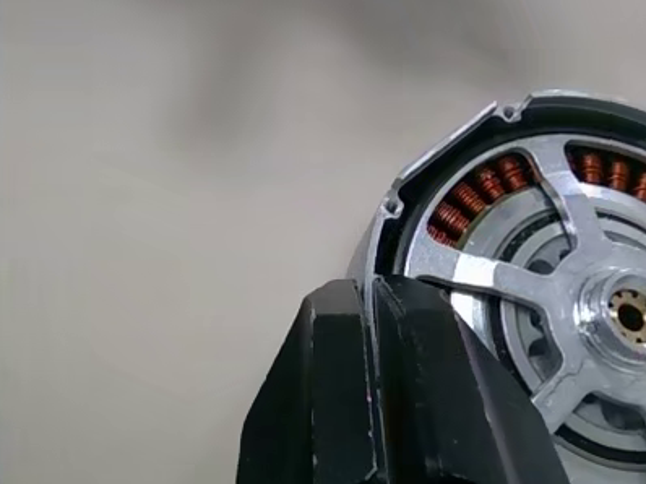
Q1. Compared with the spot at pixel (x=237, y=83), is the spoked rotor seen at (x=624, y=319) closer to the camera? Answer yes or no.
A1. Yes.

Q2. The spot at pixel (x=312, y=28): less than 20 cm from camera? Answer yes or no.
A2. Yes.

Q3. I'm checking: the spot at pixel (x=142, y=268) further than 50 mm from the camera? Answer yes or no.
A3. Yes.

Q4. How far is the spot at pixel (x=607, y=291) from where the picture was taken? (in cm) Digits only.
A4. 10.5

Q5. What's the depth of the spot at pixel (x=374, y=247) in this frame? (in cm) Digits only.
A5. 10.7

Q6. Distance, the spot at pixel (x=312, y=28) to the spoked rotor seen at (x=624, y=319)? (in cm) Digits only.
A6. 9.1

